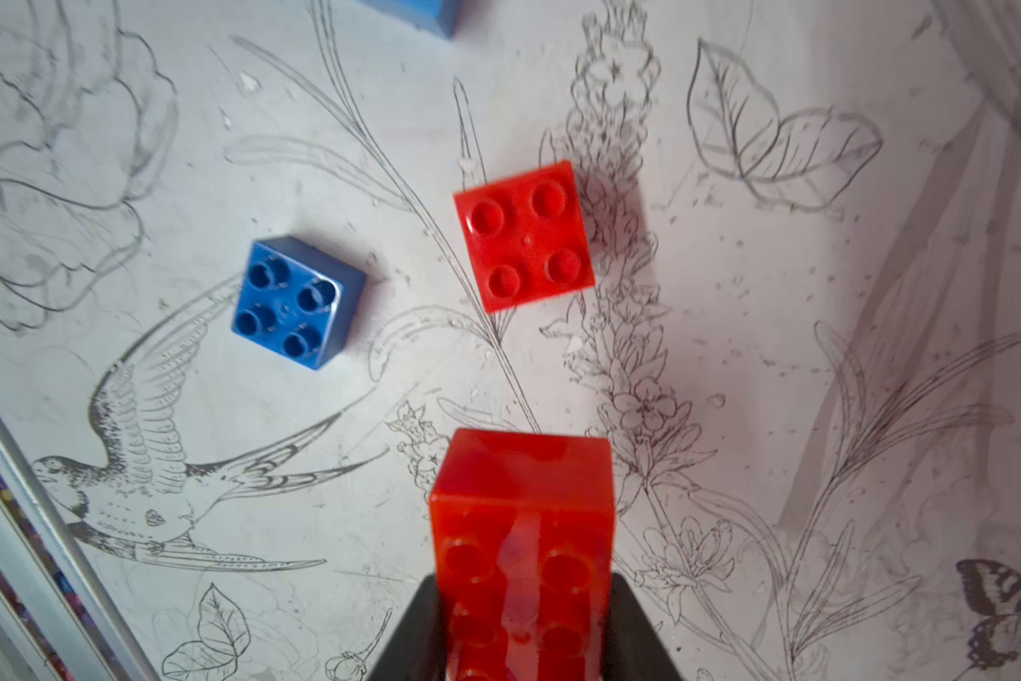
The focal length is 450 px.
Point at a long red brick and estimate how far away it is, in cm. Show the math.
Position in the image: (519, 501)
Edge pixels: (438, 586), (608, 598)
Span in pixels = √((608 - 438)² + (598 - 586)²) = 170 px
True span ≈ 3.0 cm
Distance = focal length · true span / span in pixels = 450 · 3.0 / 170 = 7.9 cm
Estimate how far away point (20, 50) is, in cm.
14.7
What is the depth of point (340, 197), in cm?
15.5
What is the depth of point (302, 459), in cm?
18.6
